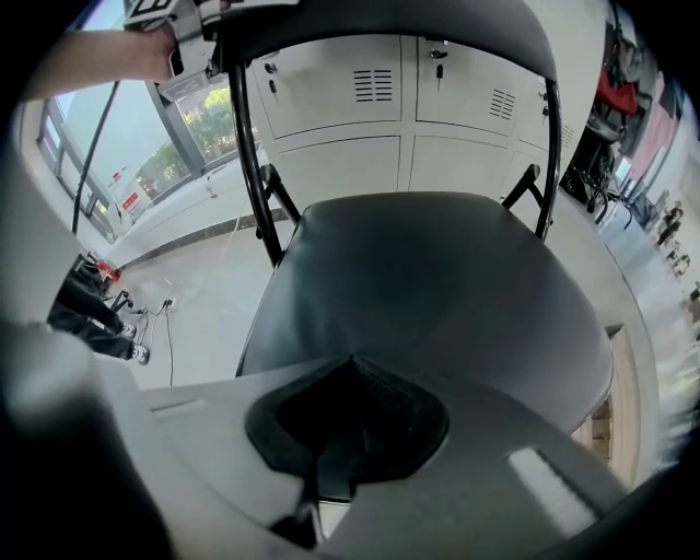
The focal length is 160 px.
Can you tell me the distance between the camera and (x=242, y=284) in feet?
2.298

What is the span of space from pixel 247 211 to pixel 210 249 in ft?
1.188

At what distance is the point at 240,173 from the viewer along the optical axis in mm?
681

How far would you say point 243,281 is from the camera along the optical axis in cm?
71.0

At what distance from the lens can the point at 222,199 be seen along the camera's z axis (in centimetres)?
76.2

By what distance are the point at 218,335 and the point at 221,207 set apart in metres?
0.744

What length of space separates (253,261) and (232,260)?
154 mm

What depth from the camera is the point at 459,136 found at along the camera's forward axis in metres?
0.294

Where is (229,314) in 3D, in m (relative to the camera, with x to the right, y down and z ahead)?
(-0.555, 0.165, 0.617)

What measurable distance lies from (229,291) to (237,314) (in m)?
0.154

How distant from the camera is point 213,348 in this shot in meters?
0.533

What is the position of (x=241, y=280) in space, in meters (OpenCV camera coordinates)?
(-0.557, 0.018, 0.715)

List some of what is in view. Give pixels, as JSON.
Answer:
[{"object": "cabinets", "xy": [439, 108]}]

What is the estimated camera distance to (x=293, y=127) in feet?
0.928

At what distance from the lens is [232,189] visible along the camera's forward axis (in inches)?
28.88
